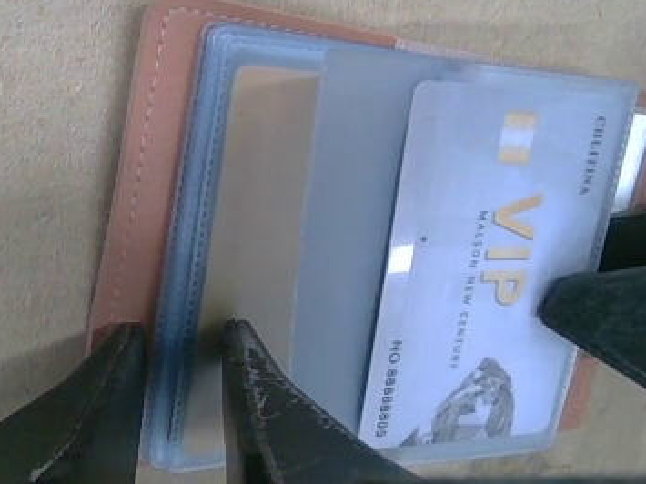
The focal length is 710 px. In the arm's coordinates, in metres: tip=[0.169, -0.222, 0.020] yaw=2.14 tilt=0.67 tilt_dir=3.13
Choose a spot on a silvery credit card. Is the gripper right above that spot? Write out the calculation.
Silvery credit card: pixel (510, 166)
Where the gripper would land: (179, 332)
Gap right in the image ~ 0.076 m
Gap up in the image ~ 0.032 m
Image right, in the arm's axes = (cos(yaw), sin(yaw)) = (cos(2.14), sin(2.14)) = (-0.539, 0.842)
Image up, in the arm's axes = (-sin(yaw), cos(yaw)) = (-0.842, -0.539)
Move = gap right * image right + gap up * image up = 0.076 * (-0.539, 0.842) + 0.032 * (-0.842, -0.539) = (-0.068, 0.047) m
Target = tip + move = (0.169, -0.222) + (-0.068, 0.047) = (0.101, -0.175) m
Length of the move = sqrt((-0.068)**2 + 0.047**2) = 0.083 m
Lined up (within 0.02 m)? 0.083 >= 0.02, so no
